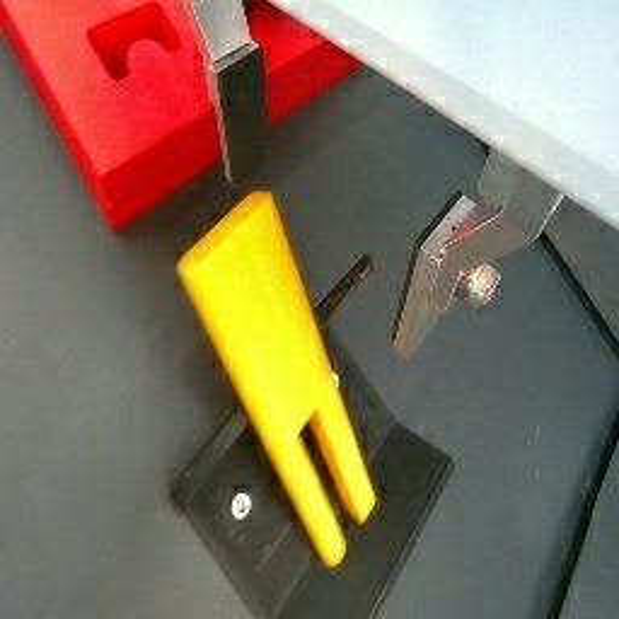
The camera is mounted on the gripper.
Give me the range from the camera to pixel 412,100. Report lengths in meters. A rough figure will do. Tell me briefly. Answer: 0.32 meters.
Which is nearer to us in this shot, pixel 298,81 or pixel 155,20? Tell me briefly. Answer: Should be pixel 155,20.
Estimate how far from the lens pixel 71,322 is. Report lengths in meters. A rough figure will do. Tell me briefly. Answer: Roughly 0.20 meters.
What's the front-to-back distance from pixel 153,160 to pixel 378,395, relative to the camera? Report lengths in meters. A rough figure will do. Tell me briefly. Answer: Roughly 0.05 meters.
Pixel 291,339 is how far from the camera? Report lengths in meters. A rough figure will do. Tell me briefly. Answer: The depth is 0.16 meters.
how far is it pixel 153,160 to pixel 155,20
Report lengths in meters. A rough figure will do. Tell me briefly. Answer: About 0.07 meters, straight-line.
